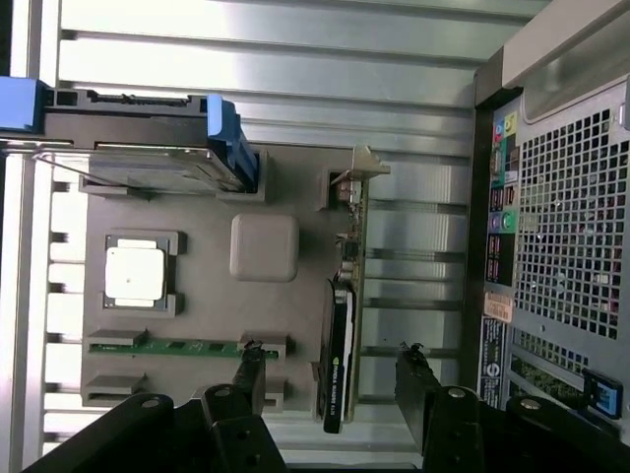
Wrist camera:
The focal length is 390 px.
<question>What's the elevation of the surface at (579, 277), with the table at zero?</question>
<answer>4.5 in</answer>
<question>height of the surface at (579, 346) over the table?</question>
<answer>4.7 in</answer>
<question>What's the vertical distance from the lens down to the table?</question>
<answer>12.3 in</answer>
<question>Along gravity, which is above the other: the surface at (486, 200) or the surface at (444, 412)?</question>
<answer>The surface at (444, 412)</answer>
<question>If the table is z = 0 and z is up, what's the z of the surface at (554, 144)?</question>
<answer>3.5 in</answer>
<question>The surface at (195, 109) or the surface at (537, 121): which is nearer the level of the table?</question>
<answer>The surface at (537, 121)</answer>
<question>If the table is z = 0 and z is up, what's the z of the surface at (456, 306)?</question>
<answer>0.0 in</answer>
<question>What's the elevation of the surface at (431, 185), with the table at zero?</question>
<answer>0.0 in</answer>
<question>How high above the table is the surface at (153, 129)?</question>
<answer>6.1 in</answer>
